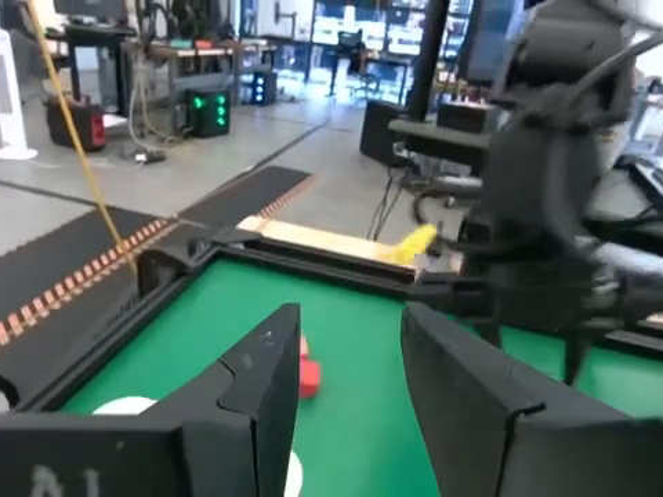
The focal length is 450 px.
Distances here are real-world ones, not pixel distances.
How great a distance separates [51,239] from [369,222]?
5.988 ft

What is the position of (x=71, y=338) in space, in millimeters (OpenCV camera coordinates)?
(-982, 341, 1621)

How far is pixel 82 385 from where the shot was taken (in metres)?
0.386

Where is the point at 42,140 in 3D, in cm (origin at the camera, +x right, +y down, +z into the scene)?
(-243.0, -91.0, 360.6)

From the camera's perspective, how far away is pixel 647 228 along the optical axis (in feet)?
2.646

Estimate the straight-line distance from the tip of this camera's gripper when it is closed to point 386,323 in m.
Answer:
0.444

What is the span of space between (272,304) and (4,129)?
3.652m

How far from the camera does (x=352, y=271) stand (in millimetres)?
633

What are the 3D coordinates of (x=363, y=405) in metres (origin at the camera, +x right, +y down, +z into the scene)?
(0.030, 0.147, 0.419)

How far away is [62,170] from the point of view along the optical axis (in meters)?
3.095

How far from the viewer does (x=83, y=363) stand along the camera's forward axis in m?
0.394

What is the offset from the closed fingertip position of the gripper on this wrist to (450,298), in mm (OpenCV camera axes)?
(90, 20, 250)

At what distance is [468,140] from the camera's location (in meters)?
1.014

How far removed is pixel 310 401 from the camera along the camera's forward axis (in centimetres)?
41.3

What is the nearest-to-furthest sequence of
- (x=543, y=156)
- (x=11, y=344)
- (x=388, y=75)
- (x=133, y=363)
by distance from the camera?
(x=543, y=156)
(x=133, y=363)
(x=11, y=344)
(x=388, y=75)

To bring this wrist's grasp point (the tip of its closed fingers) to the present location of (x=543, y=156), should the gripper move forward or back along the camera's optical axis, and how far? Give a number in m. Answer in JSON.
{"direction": "forward", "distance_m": 0.152}

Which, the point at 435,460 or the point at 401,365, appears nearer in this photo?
the point at 435,460

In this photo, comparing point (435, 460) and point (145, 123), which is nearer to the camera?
point (435, 460)

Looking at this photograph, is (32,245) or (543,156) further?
(32,245)

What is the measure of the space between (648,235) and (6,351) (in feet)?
6.228

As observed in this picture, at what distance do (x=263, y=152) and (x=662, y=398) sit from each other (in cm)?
382.0

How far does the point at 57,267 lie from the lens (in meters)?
2.030

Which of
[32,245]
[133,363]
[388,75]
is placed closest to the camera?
[133,363]

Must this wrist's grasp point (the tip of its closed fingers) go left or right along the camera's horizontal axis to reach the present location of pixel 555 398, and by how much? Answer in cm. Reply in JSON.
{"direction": "right", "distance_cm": 2.7}

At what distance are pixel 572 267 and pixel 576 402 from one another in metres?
0.249

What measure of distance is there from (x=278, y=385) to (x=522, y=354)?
513 mm

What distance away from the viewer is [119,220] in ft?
8.268
